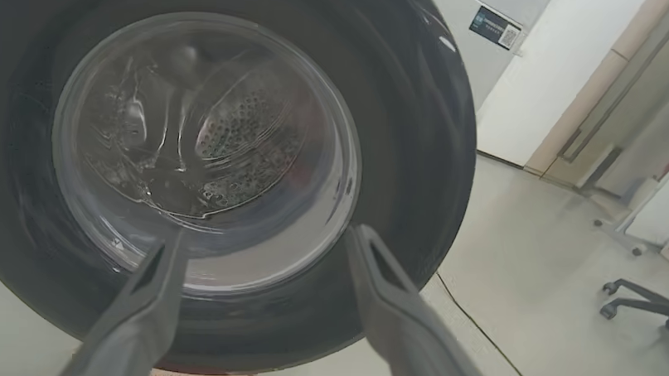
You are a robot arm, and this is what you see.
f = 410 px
Prompt: For this photo, is the spot at column 519, row 291 or the drum at pixel column 241, row 142 closer to the camera?
Response: the drum at pixel column 241, row 142

Prompt: What's the depth to the spot at column 186, row 69? Give it in m.
Response: 0.359 m

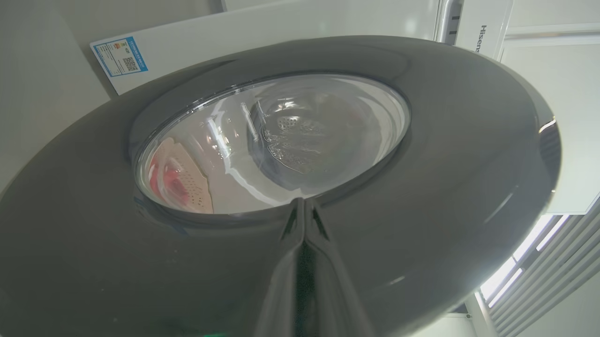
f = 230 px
Prompt: What's the depth to the spot at column 63, row 47? Give it in m.
Response: 0.429 m

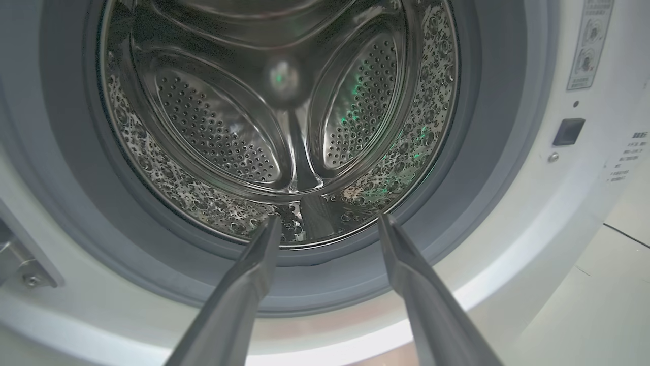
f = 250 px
Prompt: What's the depth to the spot at column 584, row 110? Give it in m.
Response: 0.170 m

